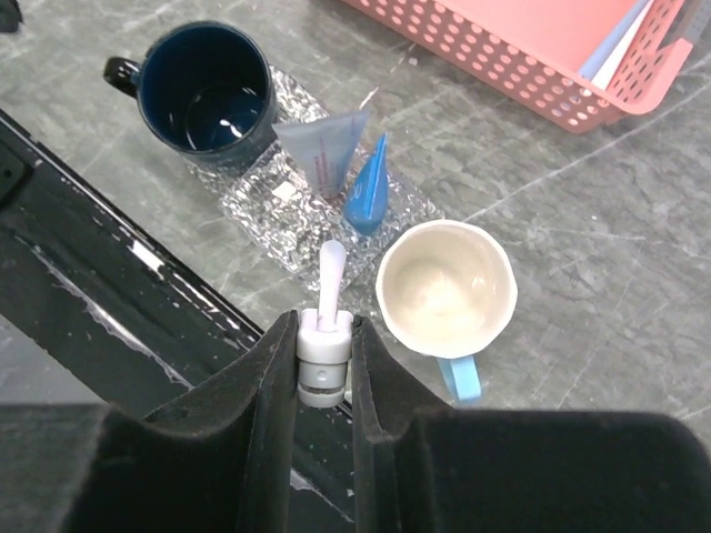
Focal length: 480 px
Operator: how far is the surface at (356, 129) from the surface at (43, 167) in real life
Robot: It's about 296mm.
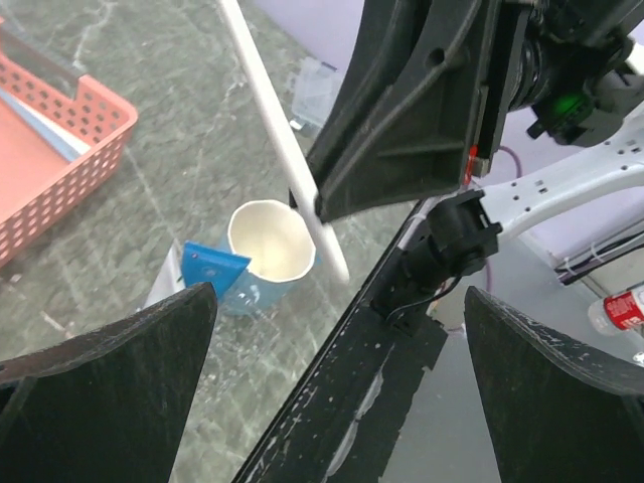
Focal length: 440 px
Operator: how far is the surface at (35, 304) from the surface at (544, 55) in real life
Robot: It's about 432mm.
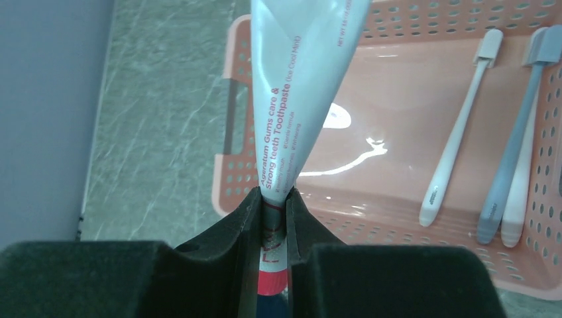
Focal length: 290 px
Operator: how far is the surface at (515, 93) from the surface at (224, 234) in real life
Robot: It's about 290mm.
